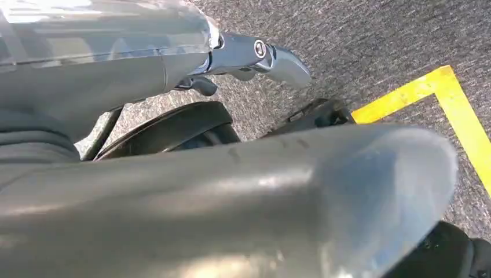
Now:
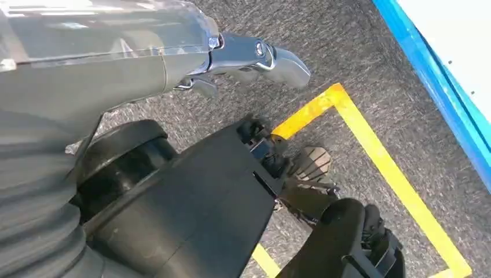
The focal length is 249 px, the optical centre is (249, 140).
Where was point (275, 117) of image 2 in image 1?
[355, 100]
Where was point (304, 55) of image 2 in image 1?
[406, 27]
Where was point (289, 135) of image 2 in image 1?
[368, 122]
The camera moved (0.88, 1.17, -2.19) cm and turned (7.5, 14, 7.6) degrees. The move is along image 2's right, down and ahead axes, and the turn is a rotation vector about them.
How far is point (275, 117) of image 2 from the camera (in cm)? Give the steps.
In image 1: (355, 100)
Lens distortion: small
Corrected for the turn = (355, 100) rotated by (-7.5, -14, -7.6) degrees = (284, 126)
Shift in x = 284 - 275 = 9 px, too small to triangulate
Estimated depth ≈ 31.0 cm
